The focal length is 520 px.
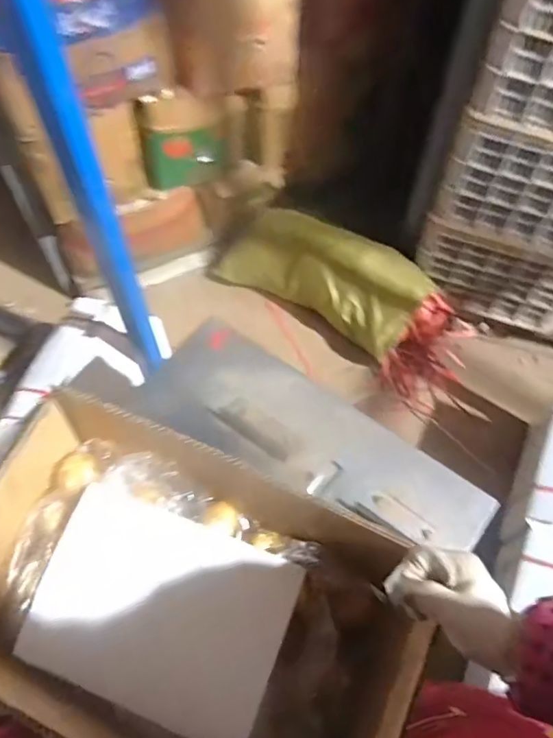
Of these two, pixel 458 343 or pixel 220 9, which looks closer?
pixel 220 9

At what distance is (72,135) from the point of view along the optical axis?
87.2 cm

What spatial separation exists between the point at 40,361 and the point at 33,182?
508mm

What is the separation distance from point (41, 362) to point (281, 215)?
2.928 feet

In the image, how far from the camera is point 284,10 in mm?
1427

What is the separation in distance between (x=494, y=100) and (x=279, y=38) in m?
0.576

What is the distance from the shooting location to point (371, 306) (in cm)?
170.3

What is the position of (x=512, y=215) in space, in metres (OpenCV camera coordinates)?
(0.653, -0.407, 1.484)

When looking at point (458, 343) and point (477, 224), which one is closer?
point (477, 224)

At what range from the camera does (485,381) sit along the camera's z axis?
70.58 inches

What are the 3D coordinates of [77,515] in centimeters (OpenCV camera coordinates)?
(-21.2, 15.9, 54.5)

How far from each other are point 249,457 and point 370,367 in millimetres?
986

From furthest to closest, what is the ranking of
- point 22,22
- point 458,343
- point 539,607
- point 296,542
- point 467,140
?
1. point 458,343
2. point 467,140
3. point 22,22
4. point 296,542
5. point 539,607

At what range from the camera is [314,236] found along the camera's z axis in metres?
1.761

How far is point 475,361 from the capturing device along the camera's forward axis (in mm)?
1795

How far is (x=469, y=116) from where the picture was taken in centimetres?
132.3

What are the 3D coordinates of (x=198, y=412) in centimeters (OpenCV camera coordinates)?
(-12.5, 7.7, 85.4)

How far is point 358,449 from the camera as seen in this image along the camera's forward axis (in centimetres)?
80.4

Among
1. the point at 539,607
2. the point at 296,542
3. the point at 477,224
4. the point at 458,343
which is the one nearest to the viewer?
the point at 539,607

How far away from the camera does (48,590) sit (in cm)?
51.7

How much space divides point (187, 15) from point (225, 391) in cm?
99.6

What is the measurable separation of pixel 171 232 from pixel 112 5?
2.282 feet
